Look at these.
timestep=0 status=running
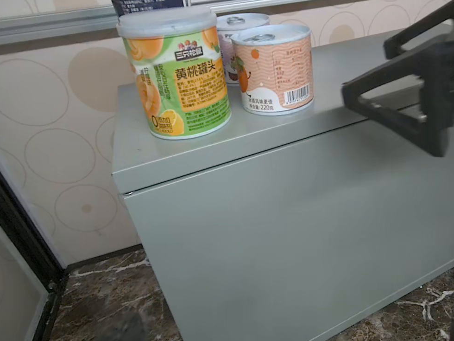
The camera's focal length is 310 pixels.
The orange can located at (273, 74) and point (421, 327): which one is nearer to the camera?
The orange can located at (273, 74), it seems.
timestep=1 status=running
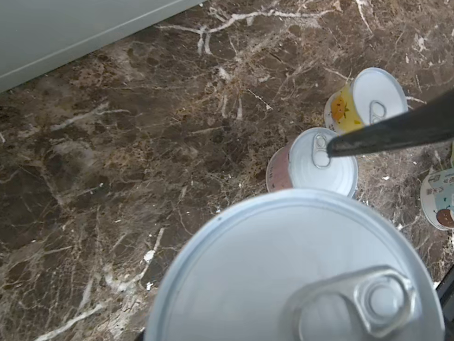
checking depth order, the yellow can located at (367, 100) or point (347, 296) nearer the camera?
Pretty sure it's point (347, 296).
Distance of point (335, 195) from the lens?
I'd estimate 7.9 cm.
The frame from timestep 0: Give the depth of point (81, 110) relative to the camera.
Around 60.2 cm.
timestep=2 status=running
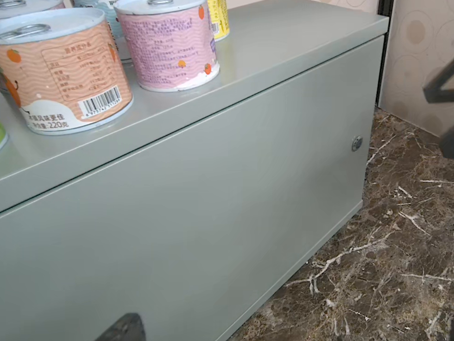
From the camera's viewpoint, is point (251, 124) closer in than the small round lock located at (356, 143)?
yes
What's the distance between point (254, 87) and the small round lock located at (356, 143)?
I'd say 25.5 cm.
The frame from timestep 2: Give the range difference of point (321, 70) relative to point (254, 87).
Roughly 4.8 cm.
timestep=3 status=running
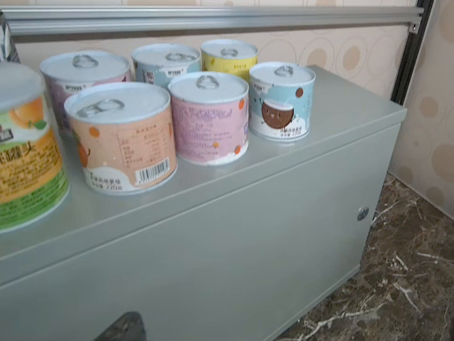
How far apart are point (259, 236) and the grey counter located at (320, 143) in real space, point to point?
It's about 12.4 cm.
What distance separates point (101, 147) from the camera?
Roughly 25.7 cm from the viewpoint.
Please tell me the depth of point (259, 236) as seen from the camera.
37.1 cm from the camera.
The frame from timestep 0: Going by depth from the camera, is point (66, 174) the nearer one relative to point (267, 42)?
no
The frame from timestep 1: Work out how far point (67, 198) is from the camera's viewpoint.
I'd say 29.3 cm.
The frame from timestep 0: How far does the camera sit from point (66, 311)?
63.1 cm, roughly.
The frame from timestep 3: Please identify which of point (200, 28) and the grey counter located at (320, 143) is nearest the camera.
Pretty sure it's the grey counter located at (320, 143).
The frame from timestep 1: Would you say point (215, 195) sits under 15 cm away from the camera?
no
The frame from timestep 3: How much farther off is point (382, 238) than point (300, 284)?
Approximately 19.1 cm.
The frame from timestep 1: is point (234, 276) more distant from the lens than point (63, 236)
no
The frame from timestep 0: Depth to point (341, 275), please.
Close to 39.6 cm.
